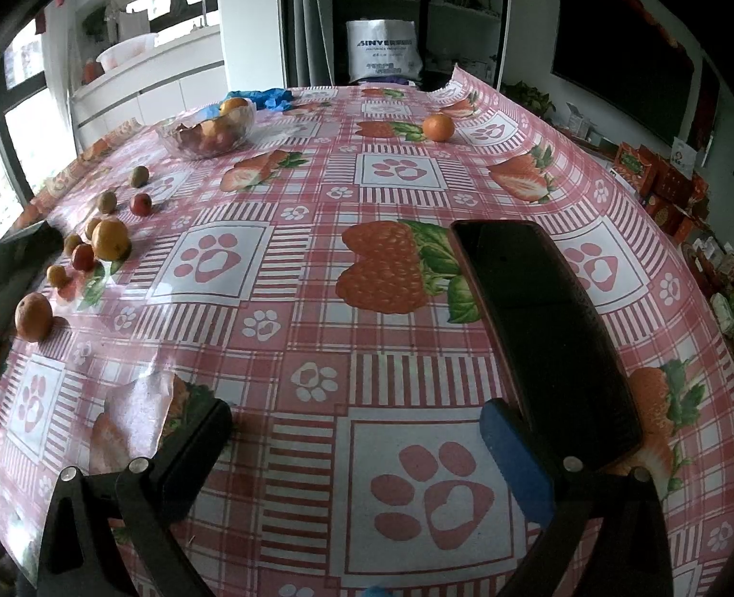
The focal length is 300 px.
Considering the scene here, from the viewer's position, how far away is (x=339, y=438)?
0.340ft

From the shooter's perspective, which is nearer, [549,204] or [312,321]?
[312,321]

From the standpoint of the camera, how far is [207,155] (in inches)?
10.74

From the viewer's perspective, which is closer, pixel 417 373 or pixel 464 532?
pixel 464 532

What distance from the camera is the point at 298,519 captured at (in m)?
0.082

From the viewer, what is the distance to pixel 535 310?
0.442 feet

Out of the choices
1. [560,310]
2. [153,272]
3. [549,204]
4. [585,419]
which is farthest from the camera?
[549,204]

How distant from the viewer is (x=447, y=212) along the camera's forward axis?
202mm

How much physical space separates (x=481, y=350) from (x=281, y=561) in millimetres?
124

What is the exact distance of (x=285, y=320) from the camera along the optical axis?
0.138 metres

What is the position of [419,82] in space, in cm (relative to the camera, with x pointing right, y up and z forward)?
(25.7, 101.5, 109.1)

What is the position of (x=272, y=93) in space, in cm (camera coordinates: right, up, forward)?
(-16.9, 38.6, 43.2)

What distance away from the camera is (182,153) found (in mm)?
260

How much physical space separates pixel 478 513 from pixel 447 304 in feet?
0.331

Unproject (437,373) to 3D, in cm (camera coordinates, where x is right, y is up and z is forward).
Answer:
(3.1, -3.2, 12.3)

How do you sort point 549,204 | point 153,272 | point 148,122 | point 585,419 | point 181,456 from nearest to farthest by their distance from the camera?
1. point 181,456
2. point 585,419
3. point 153,272
4. point 549,204
5. point 148,122

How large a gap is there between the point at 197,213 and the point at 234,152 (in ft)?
0.427

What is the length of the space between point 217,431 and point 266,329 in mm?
58

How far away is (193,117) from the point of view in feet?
0.963

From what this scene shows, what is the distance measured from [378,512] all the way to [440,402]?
0.052 metres

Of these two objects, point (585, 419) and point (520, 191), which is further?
point (520, 191)

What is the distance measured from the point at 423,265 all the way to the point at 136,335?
0.170m

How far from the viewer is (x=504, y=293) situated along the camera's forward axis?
14.1cm
